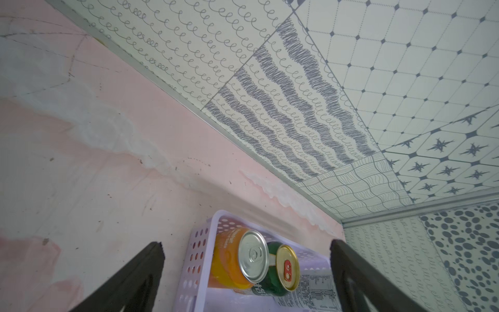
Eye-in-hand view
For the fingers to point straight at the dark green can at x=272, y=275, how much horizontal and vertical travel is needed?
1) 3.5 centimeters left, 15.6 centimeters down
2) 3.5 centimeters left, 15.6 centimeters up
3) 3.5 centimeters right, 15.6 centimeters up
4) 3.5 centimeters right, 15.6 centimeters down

4)

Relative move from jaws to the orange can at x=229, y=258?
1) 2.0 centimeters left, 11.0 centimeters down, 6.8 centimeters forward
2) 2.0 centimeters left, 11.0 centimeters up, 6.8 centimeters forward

1)

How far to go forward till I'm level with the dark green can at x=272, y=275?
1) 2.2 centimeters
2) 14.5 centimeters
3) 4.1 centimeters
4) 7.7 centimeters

4)

